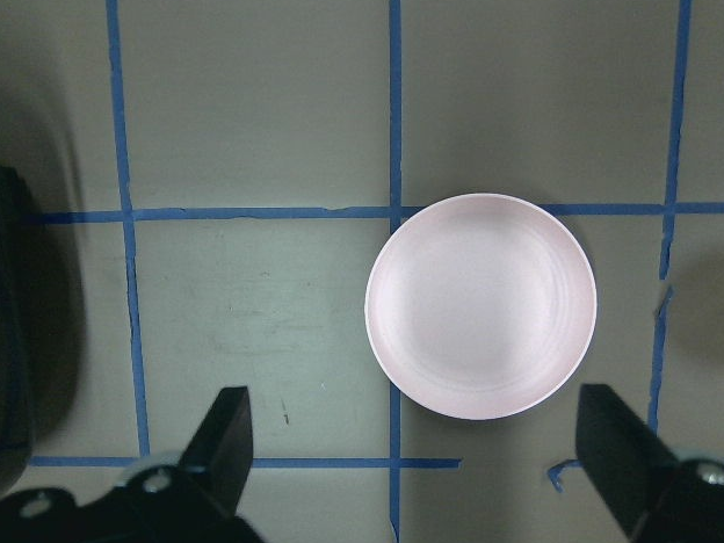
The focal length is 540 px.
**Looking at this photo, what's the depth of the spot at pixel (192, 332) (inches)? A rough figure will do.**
20

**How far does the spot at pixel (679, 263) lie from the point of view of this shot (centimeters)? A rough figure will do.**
47

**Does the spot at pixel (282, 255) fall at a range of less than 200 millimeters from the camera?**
no

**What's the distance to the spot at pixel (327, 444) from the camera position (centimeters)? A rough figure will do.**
51

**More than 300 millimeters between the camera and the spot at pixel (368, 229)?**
yes

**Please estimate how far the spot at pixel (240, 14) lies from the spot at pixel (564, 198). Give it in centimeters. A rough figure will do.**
31

